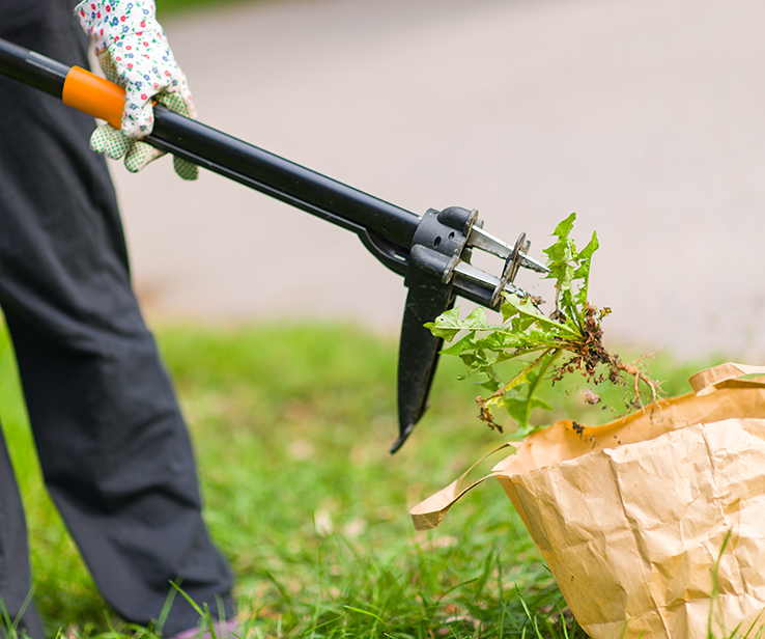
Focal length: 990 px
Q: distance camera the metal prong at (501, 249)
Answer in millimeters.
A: 884
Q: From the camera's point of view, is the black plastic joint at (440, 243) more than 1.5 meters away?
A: no
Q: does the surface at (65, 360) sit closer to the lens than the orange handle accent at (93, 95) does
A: no
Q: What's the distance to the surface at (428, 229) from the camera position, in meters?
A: 0.877
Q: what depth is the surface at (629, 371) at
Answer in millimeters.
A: 846
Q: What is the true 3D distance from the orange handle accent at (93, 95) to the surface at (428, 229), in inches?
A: 13.4
